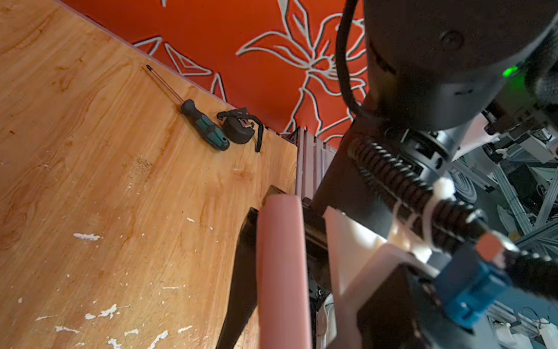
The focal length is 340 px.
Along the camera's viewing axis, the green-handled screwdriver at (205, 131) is 61.0 cm out.
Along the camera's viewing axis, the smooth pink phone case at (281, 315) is 7.1 cm out.
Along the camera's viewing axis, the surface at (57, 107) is 49.2 cm out.
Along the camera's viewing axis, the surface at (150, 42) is 73.3 cm out.
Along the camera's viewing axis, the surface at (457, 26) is 11.1 cm out.
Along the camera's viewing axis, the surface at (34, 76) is 49.8 cm out.
